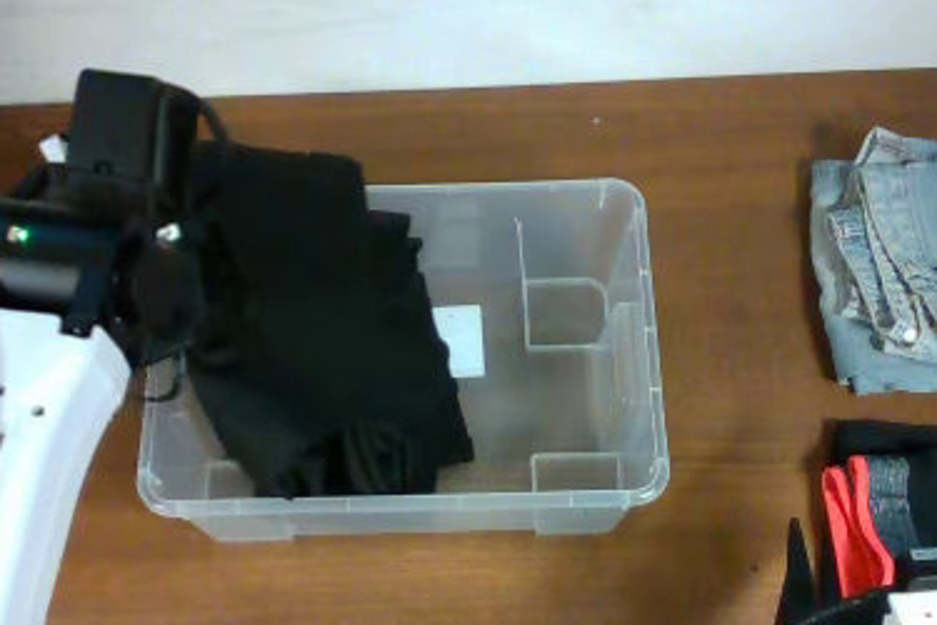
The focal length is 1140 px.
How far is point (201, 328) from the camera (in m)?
0.669
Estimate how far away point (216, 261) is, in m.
0.668
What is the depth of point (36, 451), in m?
0.454
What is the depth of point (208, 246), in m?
0.667
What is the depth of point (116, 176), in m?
0.541
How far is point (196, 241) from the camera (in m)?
0.666
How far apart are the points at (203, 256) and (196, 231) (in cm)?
1.5
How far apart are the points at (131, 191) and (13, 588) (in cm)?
20.2
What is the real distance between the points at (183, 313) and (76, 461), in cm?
15.9
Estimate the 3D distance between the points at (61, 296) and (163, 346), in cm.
19.3
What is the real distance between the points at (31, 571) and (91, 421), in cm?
7.1
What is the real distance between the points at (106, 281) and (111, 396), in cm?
5.3
